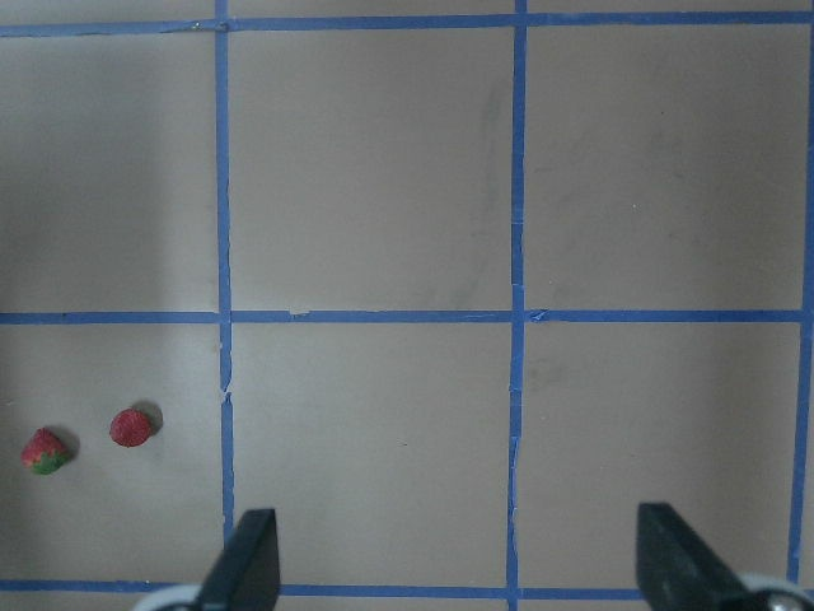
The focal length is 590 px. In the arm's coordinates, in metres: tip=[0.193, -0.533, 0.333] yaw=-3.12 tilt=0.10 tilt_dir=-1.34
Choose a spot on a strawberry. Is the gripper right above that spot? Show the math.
Strawberry: at (43, 455)
Going straight down, the gripper lands at: (436, 374)
Gap right in the image ≈ -0.321 m
Gap up in the image ≈ -0.057 m
Image right, in the arm's axes = (cos(yaw), sin(yaw)) = (cos(-3.12), sin(-3.12)) = (-1.000, -0.022)
Image up, in the arm's axes = (-sin(yaw), cos(yaw)) = (0.022, -1.000)
Move = gap right × image right + gap up × image up = -0.321 × (-1.000, -0.022) + (-0.057) × (0.022, -1.000) = (0.320, 0.064) m
Goal = tip + move = (0.193, -0.533) + (0.320, 0.064) = (0.513, -0.469) m
Distance to move = √(0.320² + 0.064²) = 0.326 m
Lined up (within 0.02 m)? 0.326 ≥ 0.02, so no
